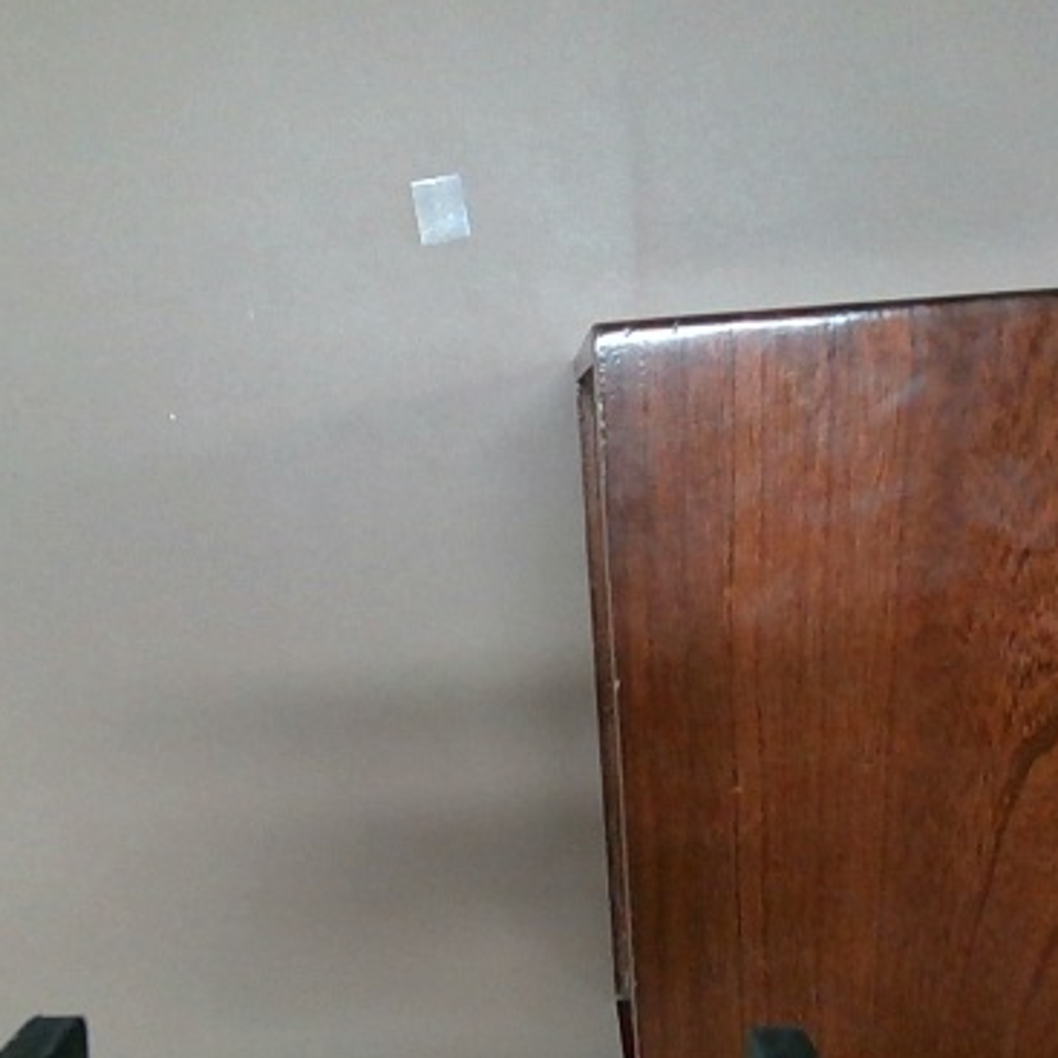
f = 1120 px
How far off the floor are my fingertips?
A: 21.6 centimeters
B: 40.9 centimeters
B
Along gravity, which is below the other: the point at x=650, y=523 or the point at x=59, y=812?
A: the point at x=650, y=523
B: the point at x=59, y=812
B
